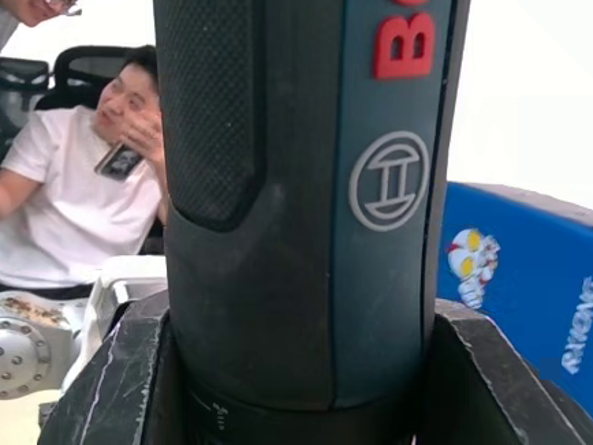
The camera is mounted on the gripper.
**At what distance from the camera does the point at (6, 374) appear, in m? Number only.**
0.300

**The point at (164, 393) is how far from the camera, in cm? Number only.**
6.4

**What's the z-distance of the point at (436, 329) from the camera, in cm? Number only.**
7.8

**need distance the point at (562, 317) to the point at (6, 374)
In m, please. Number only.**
0.524

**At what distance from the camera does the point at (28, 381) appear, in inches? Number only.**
12.0

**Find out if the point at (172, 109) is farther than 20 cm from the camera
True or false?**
False

